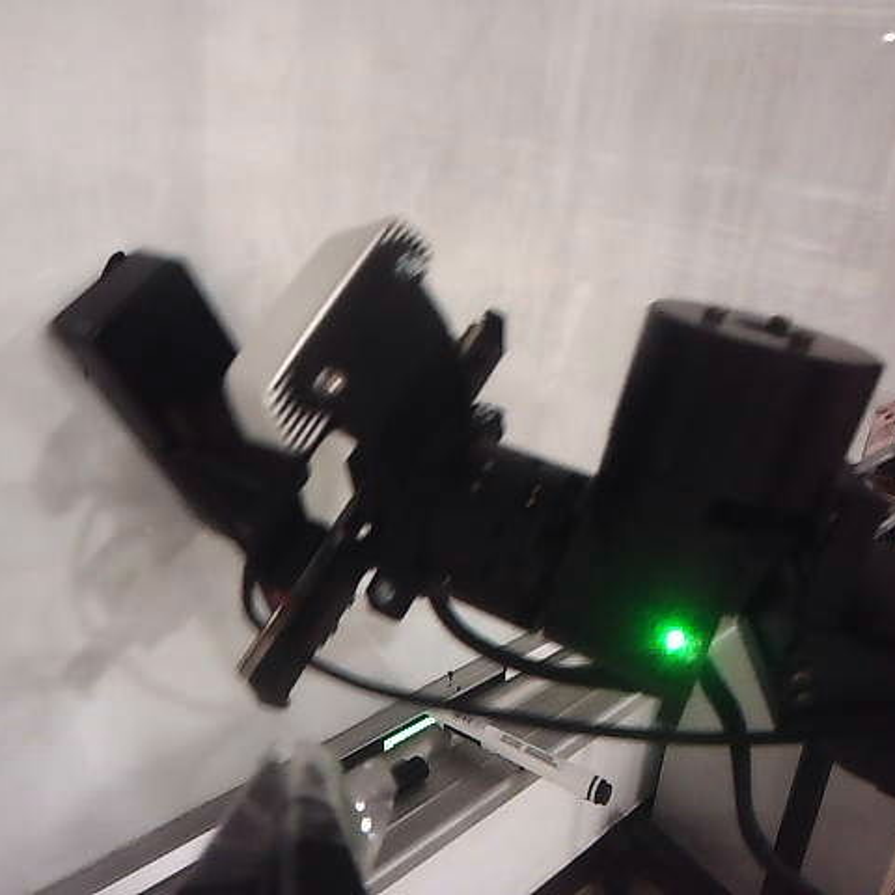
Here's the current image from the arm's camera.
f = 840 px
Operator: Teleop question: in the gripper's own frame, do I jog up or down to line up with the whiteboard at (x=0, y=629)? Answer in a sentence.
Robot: The gripper should go down.
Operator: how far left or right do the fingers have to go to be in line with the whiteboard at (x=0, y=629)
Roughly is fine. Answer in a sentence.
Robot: It's 14 cm to the left.
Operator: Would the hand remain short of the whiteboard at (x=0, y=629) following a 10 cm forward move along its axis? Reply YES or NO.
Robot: YES.
